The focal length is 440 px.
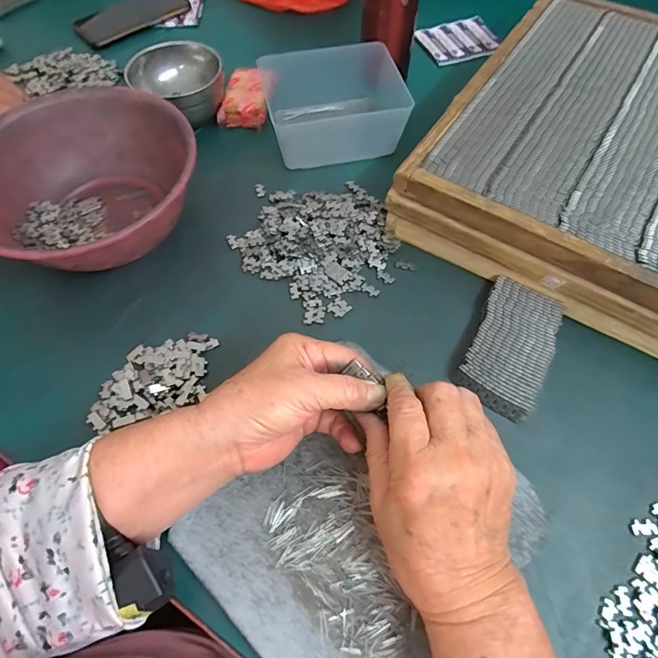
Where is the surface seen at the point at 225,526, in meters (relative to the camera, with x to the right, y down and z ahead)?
(-0.074, 0.141, 0.314)

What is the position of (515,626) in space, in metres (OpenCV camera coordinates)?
(0.094, 0.151, 0.223)

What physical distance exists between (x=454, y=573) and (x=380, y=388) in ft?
0.36

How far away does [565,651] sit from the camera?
28.6 centimetres

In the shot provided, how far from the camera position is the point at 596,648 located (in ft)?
0.94

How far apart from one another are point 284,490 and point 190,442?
9.8 centimetres

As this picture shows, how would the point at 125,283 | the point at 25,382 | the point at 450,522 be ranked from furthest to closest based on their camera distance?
1. the point at 125,283
2. the point at 25,382
3. the point at 450,522

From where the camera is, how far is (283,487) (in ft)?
1.07

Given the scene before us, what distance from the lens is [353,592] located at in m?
0.29

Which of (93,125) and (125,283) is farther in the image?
(93,125)

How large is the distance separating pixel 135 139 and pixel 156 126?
34 millimetres

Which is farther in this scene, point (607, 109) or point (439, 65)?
point (439, 65)

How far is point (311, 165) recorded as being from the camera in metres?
0.51

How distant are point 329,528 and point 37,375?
289 mm

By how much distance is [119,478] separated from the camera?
257 mm

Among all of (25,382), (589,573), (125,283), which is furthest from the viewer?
(125,283)

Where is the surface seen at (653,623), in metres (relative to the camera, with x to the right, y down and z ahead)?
(0.213, 0.193, 0.288)

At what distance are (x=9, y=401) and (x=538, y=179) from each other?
1.638ft

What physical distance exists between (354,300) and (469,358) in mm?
118

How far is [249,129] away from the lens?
543mm

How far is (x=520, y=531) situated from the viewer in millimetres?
314

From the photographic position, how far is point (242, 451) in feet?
0.88

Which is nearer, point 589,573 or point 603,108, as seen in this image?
point 589,573
